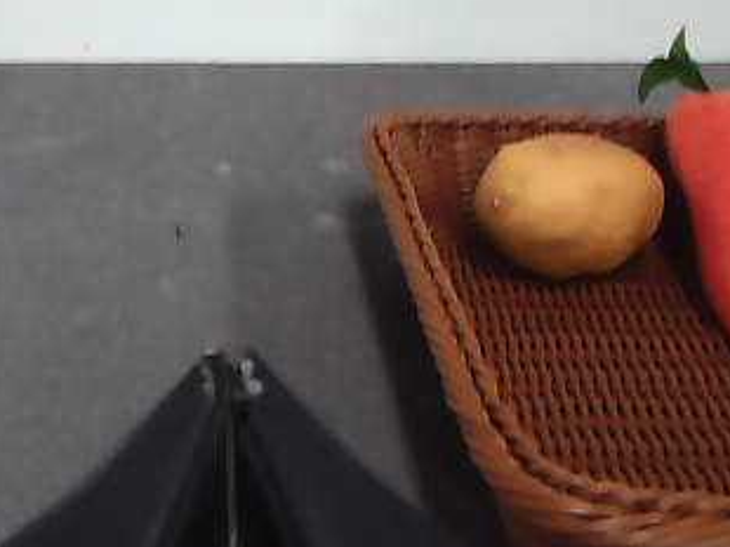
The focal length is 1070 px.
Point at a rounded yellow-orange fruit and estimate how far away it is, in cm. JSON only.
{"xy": [571, 203], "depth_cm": 44.0}
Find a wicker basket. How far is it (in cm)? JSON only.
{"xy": [648, 458], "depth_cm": 36.0}
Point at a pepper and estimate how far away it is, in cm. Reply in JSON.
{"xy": [712, 128], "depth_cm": 47.9}
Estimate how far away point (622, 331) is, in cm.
43.5
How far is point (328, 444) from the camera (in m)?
0.10
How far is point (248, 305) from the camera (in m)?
0.47
